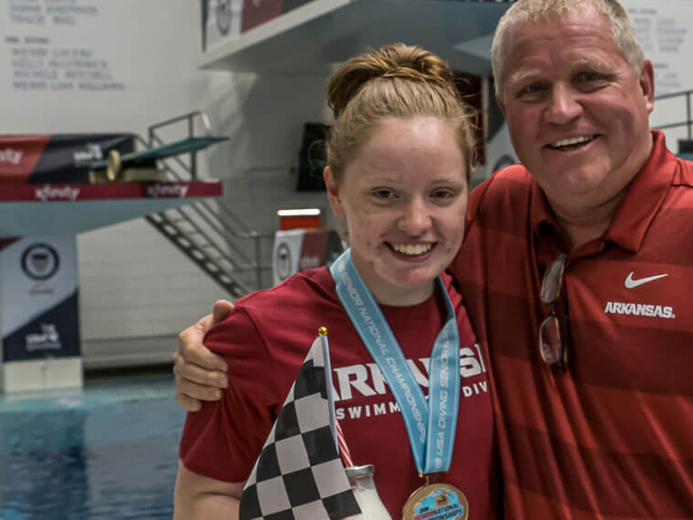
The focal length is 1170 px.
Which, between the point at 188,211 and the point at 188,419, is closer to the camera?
the point at 188,419

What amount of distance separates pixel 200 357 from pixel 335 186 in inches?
12.5

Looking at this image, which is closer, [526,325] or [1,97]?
[526,325]

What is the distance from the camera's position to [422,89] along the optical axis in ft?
5.51

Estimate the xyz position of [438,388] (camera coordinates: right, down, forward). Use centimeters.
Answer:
(13, 19, 168)

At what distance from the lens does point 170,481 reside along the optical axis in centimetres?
698

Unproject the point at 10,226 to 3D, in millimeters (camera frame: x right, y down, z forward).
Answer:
(-3537, -361, 12971)

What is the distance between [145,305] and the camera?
16.5 metres

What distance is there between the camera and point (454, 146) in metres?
1.66

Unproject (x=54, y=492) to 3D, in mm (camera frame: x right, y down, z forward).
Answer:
(-1642, 1323, 6897)

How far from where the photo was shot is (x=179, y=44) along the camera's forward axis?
1674cm

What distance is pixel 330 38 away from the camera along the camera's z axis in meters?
14.2

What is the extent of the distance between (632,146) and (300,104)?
15.7 meters

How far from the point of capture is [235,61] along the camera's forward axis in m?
16.1

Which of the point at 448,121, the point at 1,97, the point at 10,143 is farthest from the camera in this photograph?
the point at 1,97

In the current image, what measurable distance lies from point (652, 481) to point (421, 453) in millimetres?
330

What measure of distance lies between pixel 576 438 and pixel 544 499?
99mm

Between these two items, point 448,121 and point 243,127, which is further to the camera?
point 243,127

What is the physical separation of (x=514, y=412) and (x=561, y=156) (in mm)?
389

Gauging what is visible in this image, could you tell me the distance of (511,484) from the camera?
171cm

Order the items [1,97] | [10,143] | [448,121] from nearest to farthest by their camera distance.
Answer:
[448,121] → [10,143] → [1,97]

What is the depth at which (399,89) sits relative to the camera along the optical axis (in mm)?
1667

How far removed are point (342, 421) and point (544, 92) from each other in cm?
57
